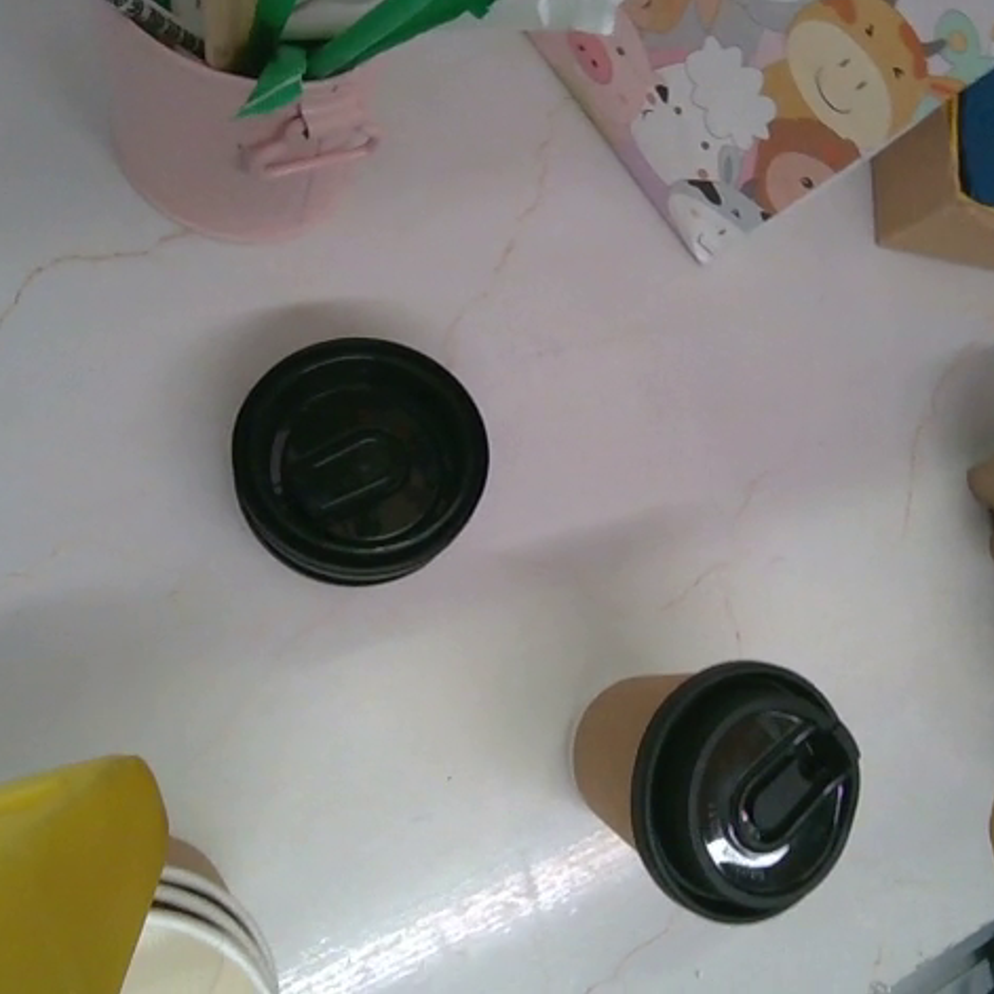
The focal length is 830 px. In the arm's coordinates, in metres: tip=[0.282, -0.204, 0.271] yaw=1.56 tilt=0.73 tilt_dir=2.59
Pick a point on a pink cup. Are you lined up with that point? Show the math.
Pink cup: pixel (254, 178)
Going straight down, the gripper lands at: (304, 679)
Offset right in the picture ~ -0.031 m
Offset up in the picture ~ 0.171 m
Picture right, in the arm's axes = (cos(yaw), sin(yaw)) = (cos(1.56), sin(1.56)) = (0.011, 1.000)
Picture up, in the arm's axes = (-sin(yaw), cos(yaw)) = (-1.000, 0.011)
Move = offset right * picture right + offset up * picture up = -0.031 * (0.011, 1.000) + 0.171 * (-1.000, 0.011) = (-0.171, -0.029) m
Target = tip + move = (0.282, -0.204) + (-0.171, -0.029) = (0.111, -0.233) m
Distance to move = sqrt((-0.171)**2 + (-0.029)**2) = 0.173 m
Lined up (within 0.02 m)? 0.173 >= 0.02, so no
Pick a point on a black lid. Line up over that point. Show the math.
Black lid: pixel (357, 437)
Going straight down, the gripper lands at: (304, 679)
Offset right in the picture ~ 0.010 m
Offset up in the picture ~ 0.087 m
Picture right, in the arm's axes = (cos(yaw), sin(yaw)) = (cos(1.56), sin(1.56)) = (0.011, 1.000)
Picture up, in the arm's axes = (-sin(yaw), cos(yaw)) = (-1.000, 0.011)
Move = offset right * picture right + offset up * picture up = 0.010 * (0.011, 1.000) + 0.087 * (-1.000, 0.011) = (-0.087, 0.011) m
Target = tip + move = (0.282, -0.204) + (-0.087, 0.011) = (0.195, -0.193) m
Distance to move = sqrt((-0.087)**2 + 0.011**2) = 0.088 m
Lined up to begin with (within 0.02 m)? 0.088 >= 0.02, so no
